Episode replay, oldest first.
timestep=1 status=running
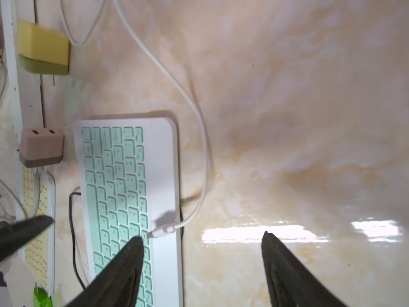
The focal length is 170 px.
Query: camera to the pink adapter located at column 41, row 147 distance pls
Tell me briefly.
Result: Roughly 22.9 centimeters from the viewpoint.
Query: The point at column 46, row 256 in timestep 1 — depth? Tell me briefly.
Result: Around 32.7 centimeters.
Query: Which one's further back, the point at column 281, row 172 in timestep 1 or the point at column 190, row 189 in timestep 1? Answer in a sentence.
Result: The point at column 190, row 189 in timestep 1 is farther.
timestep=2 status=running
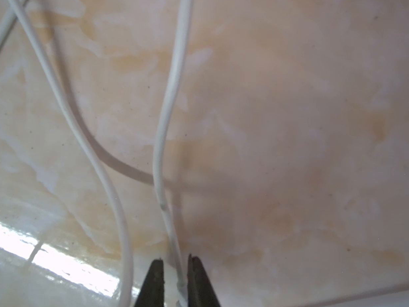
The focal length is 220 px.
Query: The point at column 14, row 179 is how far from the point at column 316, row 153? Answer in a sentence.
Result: My estimate is 13.7 centimeters.
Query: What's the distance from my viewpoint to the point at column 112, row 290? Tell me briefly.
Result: Somewhere near 10.3 centimeters.
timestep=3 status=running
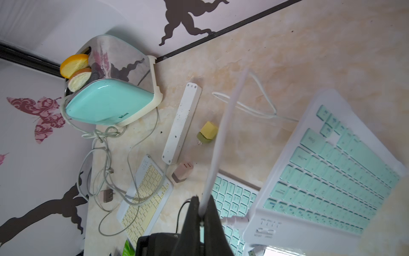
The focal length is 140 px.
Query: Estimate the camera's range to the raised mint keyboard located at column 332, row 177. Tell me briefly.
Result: Somewhere near 16.9 centimeters.
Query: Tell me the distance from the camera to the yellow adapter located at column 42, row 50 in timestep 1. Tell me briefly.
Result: Close to 19.2 centimeters.
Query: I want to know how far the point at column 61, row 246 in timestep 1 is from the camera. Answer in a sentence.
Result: I'd estimate 30.1 centimeters.
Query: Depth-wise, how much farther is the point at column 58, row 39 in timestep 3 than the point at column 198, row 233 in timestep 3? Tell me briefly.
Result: Roughly 41.3 centimeters farther from the camera.
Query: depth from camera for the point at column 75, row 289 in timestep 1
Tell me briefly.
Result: Maybe 29.7 centimeters.
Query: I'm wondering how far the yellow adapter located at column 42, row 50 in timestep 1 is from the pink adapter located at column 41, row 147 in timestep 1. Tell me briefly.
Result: Estimated: 11.6 centimeters.
